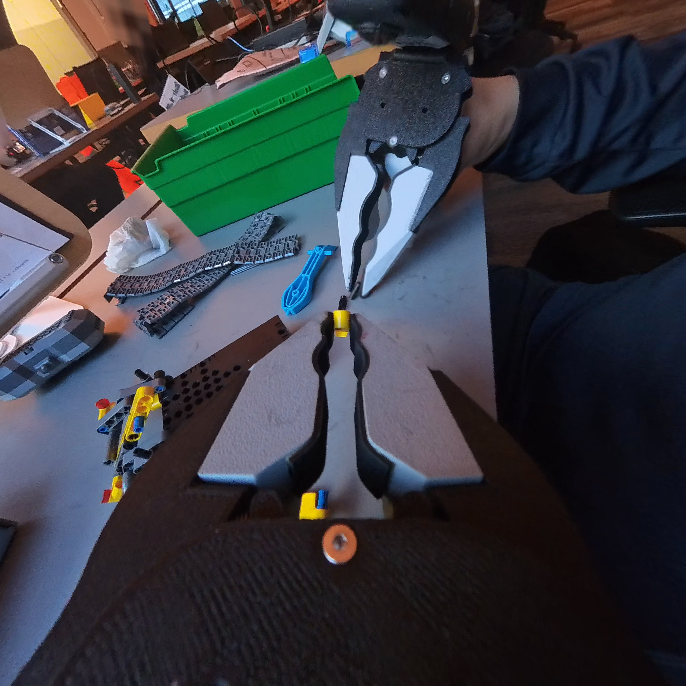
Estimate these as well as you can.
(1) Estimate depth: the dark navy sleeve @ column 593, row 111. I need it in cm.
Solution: Somewhere near 22.1 centimetres.
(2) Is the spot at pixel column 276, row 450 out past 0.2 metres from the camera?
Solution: no
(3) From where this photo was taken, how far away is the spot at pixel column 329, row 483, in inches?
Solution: The depth is 6.5 inches.
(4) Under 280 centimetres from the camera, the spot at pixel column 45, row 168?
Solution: yes
